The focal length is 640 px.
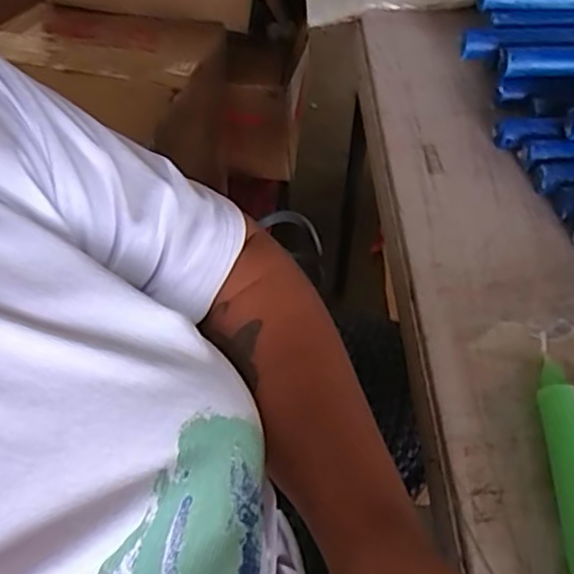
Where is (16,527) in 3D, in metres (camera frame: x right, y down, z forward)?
(-0.085, 0.076, 0.200)

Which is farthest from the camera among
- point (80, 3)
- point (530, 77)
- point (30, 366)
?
point (80, 3)

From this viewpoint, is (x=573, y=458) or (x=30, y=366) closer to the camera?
(x=30, y=366)

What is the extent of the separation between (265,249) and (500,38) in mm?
286

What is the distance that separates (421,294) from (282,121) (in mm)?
577

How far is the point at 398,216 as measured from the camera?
471 mm

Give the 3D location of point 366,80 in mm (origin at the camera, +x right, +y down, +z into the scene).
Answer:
(70, -181, 563)

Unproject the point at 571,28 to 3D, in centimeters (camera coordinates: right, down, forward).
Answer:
(23.0, -20.9, 51.9)

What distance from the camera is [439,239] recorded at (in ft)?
1.475

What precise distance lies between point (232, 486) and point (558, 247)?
11.77 inches

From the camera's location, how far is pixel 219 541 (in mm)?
257

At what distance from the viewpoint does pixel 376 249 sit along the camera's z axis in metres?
0.963

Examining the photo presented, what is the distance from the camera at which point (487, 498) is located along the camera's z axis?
0.356 meters

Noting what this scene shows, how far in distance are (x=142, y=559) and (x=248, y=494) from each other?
0.060 metres

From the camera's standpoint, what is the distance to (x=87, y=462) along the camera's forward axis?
21.9 cm

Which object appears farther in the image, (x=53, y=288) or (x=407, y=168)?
(x=407, y=168)

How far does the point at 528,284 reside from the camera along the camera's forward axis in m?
0.426

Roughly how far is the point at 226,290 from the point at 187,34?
589 millimetres

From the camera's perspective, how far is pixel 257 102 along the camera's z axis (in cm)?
92.6

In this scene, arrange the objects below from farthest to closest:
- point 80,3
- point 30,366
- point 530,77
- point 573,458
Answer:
point 80,3, point 530,77, point 573,458, point 30,366

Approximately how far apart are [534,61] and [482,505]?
345mm

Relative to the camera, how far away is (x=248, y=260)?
36.6 cm

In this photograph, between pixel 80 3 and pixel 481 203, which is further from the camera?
pixel 80 3
